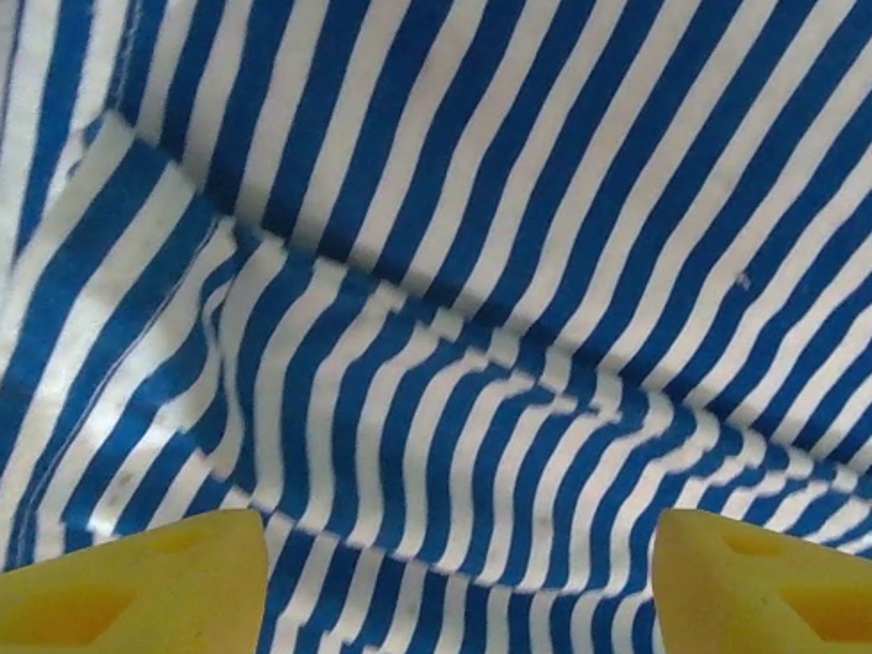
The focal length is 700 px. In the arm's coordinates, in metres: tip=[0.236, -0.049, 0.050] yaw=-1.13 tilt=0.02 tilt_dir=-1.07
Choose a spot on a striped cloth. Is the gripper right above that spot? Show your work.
Striped cloth: pixel (469, 213)
Spot straight below the gripper: (454, 391)
Error right in the picture ≈ 0.003 m
Error up in the picture ≈ 0.034 m
Picture right, in the arm's axes = (cos(yaw), sin(yaw)) = (cos(-1.13), sin(-1.13)) = (0.427, -0.904)
Picture up, in the arm's axes = (-sin(yaw), cos(yaw)) = (0.904, 0.427)
Move = error right * picture right + error up * picture up = 0.003 * (0.427, -0.904) + 0.034 * (0.904, 0.427) = (0.032, 0.012) m
New position = tip + move = (0.236, -0.049) + (0.032, 0.012) = (0.268, -0.037) m
Length of the move = sqrt(0.032^2 + 0.012^2) = 0.034 m
Lined up (within 0.02 m)? 0.034 >= 0.02, so no
